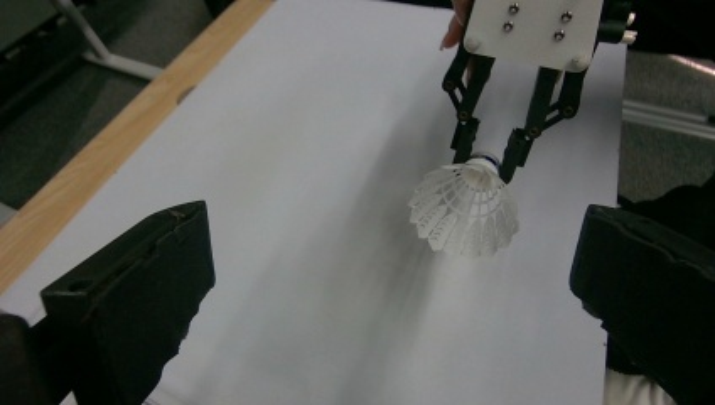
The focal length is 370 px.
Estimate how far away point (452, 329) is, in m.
0.286
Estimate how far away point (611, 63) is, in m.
0.439
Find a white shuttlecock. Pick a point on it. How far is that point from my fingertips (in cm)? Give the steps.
Where the fingertips would meet: at (390, 209), depth ~ 11.2 cm
White shuttlecock: at (462, 205), depth ~ 25.0 cm
Forward = object depth - fingertip depth = 25.0 - 11.2 = 13.8 cm
Right of the fingertips ~ 6.2 cm
Down from the fingertips ~ 0.0 cm
Distance = sqrt(forward**2 + right**2 + down**2) = sqrt(13.8**2 + 6.2**2 + 0.0**2) = 15.1 cm
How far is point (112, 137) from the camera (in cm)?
47.1
